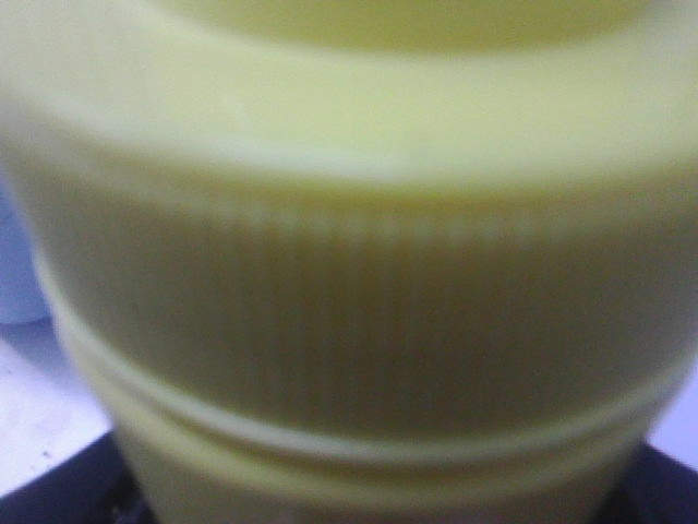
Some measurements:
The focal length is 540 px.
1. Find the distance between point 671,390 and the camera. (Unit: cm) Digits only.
14.6
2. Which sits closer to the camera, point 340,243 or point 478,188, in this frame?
point 340,243
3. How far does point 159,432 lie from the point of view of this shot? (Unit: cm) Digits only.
7.0
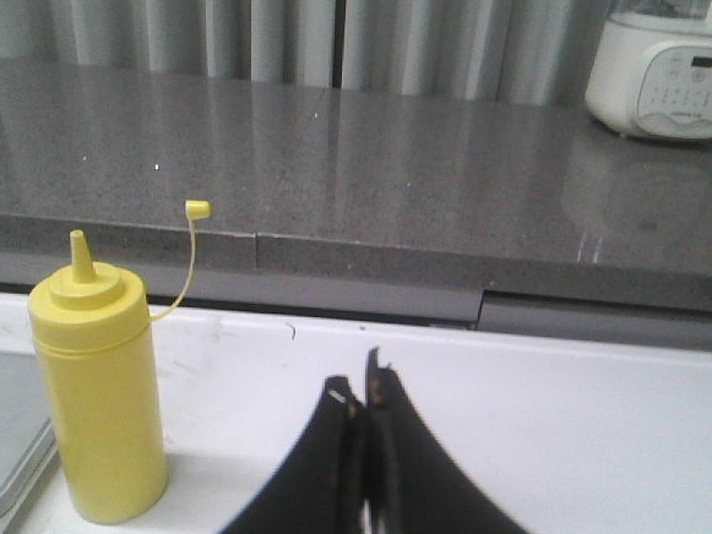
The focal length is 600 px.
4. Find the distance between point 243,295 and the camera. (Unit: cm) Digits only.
62.2
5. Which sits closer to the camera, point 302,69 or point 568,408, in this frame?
point 568,408
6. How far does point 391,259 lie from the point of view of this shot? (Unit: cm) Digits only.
57.4
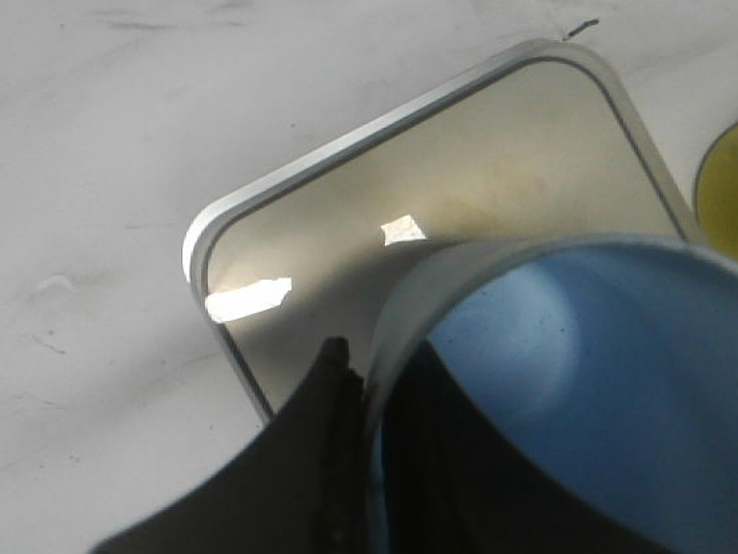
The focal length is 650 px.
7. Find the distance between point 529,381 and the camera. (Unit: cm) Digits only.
18.4
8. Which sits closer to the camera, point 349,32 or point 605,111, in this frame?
point 605,111
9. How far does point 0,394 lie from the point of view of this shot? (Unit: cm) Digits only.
22.1
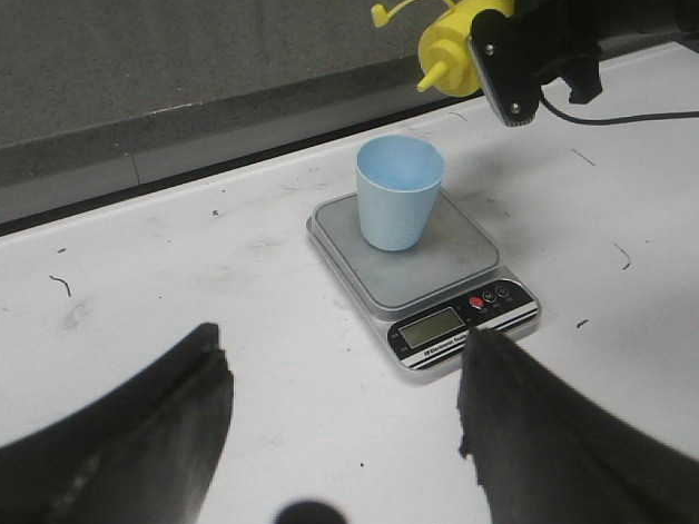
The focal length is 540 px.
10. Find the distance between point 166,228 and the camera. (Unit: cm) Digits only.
55.5
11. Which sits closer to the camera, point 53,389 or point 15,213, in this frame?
point 53,389
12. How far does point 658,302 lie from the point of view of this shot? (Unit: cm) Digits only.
51.5
